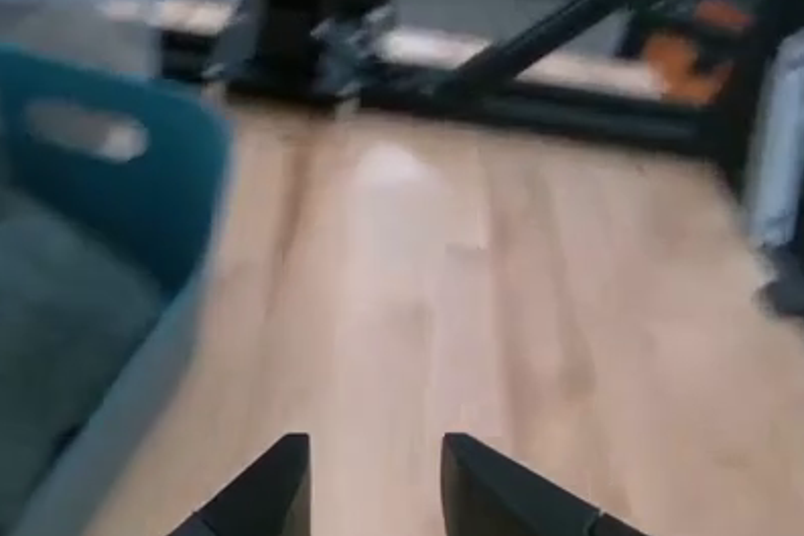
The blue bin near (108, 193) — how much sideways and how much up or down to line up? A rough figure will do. 5 inches left, 1 inch up
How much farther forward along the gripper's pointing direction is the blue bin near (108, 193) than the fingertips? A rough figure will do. 9 inches
